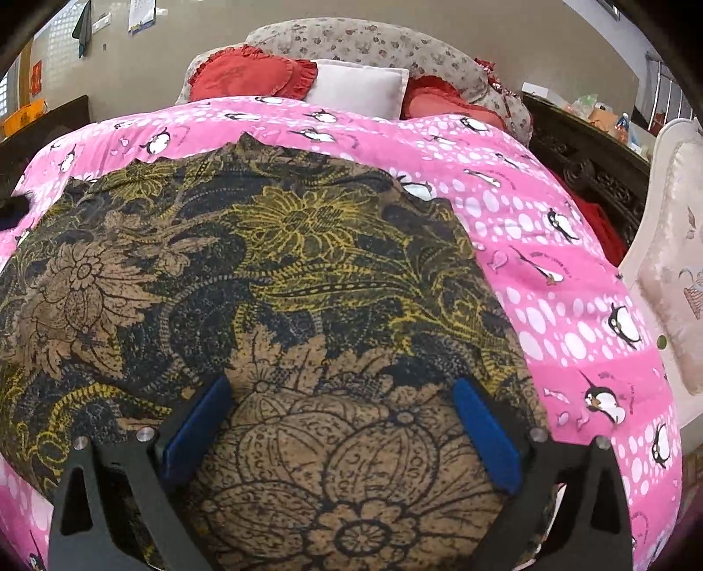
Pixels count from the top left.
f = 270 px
[request] Can you see whether the spot at (414,515) or the spot at (354,272) is farther from the camera? Format: JSON
[reply] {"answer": "spot at (354,272)"}
[request] Find the depth of the spot at (501,457). Answer in metres. Format: JSON
[reply] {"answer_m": 0.064}
[request] I want to know how far the spot at (549,275) is from the camera. Answer in metres. Format: JSON
[reply] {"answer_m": 0.173}
[request] What's the camera depth reading for the spot at (342,448), in metres? Format: JSON
[reply] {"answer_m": 0.088}
[request] Depth reading at the spot at (364,388), in metres? Format: JSON
[reply] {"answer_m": 0.105}
